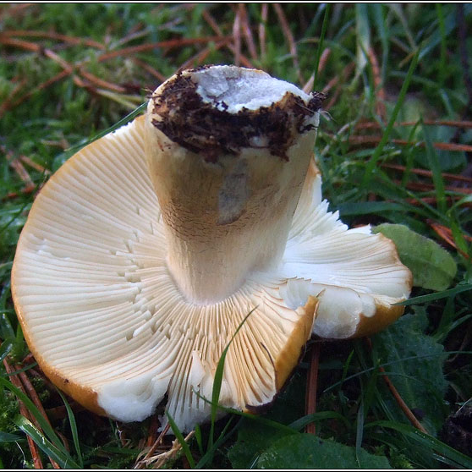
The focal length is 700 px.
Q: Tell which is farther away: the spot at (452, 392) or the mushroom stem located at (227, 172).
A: The spot at (452, 392).
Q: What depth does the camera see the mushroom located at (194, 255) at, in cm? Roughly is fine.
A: 18 centimetres.
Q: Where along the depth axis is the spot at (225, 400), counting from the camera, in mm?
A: 164 millimetres.
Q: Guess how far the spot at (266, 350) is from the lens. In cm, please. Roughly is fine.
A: 16 centimetres.
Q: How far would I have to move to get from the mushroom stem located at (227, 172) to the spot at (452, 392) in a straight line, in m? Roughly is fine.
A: 0.08 metres.
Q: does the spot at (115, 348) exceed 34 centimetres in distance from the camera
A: No.
